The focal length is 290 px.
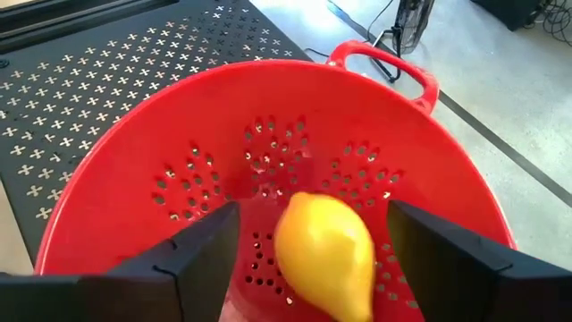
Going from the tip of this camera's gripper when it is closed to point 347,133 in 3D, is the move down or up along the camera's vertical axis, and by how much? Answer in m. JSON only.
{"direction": "up", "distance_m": 0.033}

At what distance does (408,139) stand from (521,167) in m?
1.732

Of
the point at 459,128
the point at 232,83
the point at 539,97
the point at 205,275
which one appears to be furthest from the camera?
the point at 539,97

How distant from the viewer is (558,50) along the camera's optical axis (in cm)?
203.0

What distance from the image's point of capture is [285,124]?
0.154 metres

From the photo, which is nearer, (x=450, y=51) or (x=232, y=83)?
(x=232, y=83)

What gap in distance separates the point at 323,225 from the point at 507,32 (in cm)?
265.4

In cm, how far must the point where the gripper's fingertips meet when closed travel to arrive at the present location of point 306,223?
2.2

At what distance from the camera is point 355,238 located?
0.126 m

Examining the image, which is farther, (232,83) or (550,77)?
(550,77)

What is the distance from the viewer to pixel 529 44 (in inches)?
79.88

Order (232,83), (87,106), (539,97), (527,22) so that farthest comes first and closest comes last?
1. (527,22)
2. (539,97)
3. (87,106)
4. (232,83)

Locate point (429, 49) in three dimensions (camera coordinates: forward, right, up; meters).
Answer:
(1.867, 0.885, 0.729)

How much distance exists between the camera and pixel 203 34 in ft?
0.796

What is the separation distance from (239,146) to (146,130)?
0.161ft

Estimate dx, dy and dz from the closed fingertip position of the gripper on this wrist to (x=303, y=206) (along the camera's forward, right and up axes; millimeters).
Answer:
(28, -5, -2)

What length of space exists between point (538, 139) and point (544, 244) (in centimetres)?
63.0

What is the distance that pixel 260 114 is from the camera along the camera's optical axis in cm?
14.8

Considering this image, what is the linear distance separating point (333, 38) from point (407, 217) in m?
1.932

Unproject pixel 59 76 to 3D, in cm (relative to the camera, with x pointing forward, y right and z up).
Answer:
(20.5, -16.6, 6.1)

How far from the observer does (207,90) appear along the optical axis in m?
0.127

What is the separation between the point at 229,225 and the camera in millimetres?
89

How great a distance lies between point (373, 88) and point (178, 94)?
3.40 inches

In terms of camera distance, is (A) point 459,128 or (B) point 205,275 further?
(A) point 459,128

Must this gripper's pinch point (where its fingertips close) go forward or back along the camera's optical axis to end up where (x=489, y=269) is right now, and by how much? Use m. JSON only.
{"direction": "back", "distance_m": 0.050}

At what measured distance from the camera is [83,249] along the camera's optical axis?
0.309ft

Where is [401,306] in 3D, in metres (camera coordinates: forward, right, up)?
(0.126, 0.048, -0.063)
